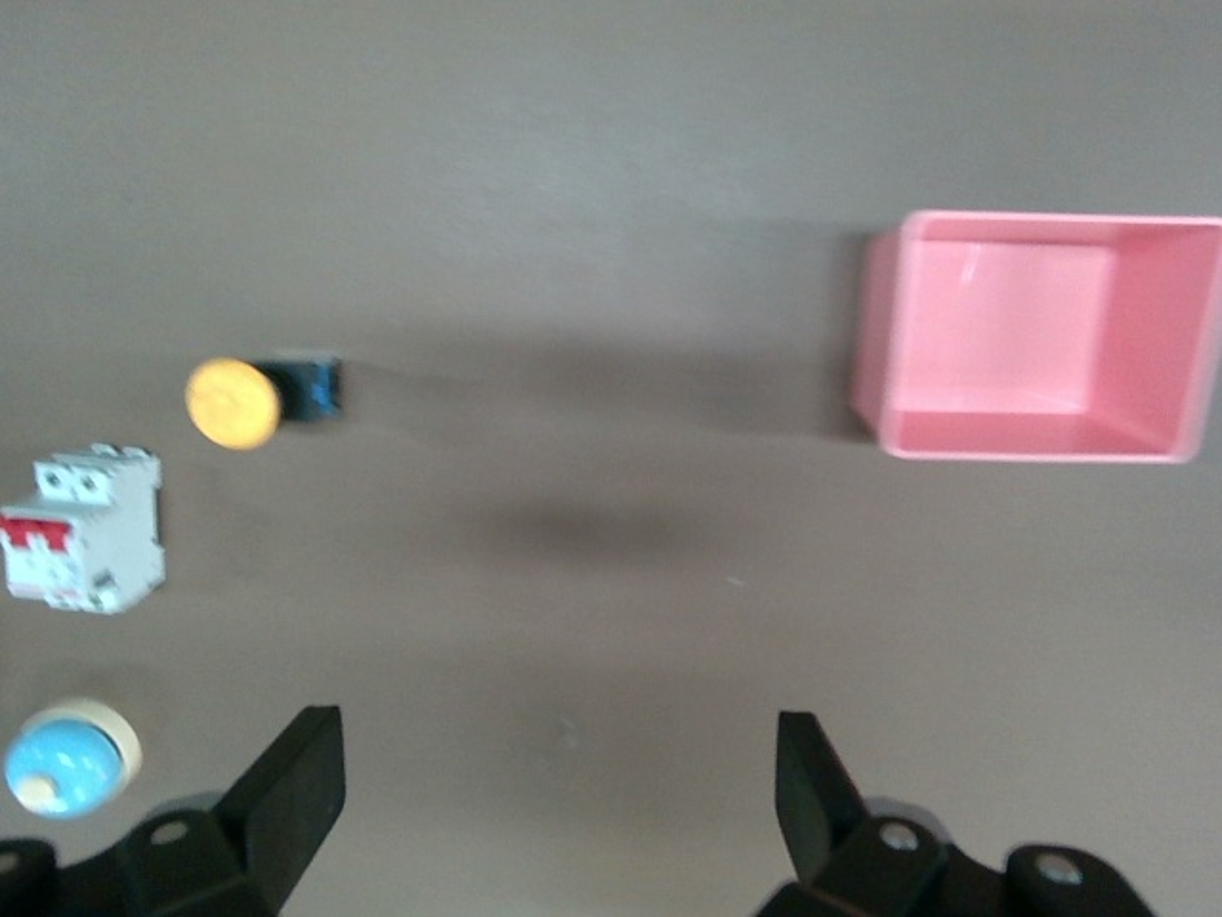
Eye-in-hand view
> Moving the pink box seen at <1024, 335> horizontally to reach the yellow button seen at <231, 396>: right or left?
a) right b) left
b
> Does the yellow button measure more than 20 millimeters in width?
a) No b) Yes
b
